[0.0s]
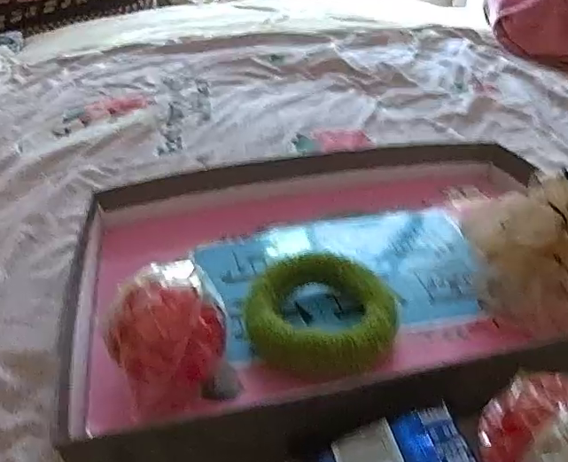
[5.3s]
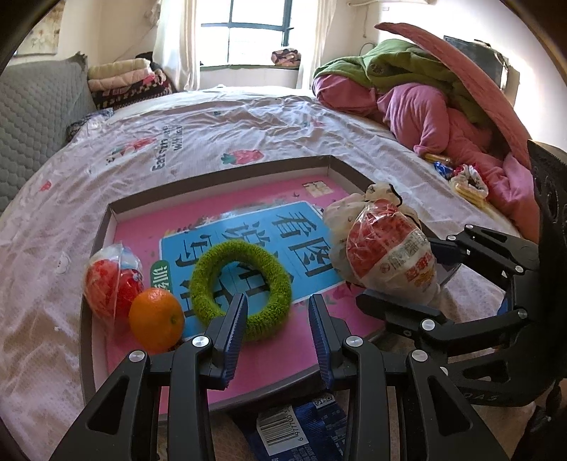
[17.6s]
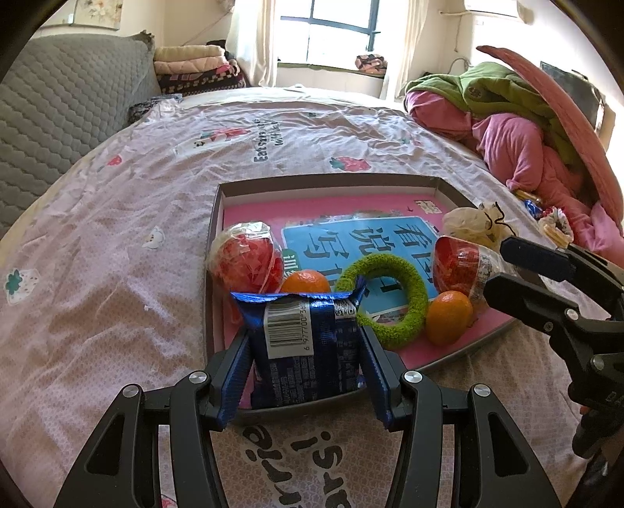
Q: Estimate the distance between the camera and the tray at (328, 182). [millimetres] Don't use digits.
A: two hundred seventy-four millimetres
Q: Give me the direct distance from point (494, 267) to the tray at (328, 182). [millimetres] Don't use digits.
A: two hundred four millimetres
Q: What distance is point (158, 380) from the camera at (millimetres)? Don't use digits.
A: one hundred twenty-five millimetres
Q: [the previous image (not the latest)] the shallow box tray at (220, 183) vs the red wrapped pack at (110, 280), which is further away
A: the shallow box tray
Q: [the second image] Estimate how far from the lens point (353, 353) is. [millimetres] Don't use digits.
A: seventy-one millimetres
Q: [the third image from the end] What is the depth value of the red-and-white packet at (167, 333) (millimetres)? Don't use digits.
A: two hundred two millimetres
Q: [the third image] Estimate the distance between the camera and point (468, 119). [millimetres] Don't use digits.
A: six hundred thirteen millimetres
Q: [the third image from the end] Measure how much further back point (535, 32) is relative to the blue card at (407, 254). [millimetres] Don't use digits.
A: five hundred eighty-four millimetres
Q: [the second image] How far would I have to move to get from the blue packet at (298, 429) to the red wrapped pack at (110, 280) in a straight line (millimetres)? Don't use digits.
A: one hundred thirty-nine millimetres
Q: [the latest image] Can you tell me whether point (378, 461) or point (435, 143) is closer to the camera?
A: point (378, 461)
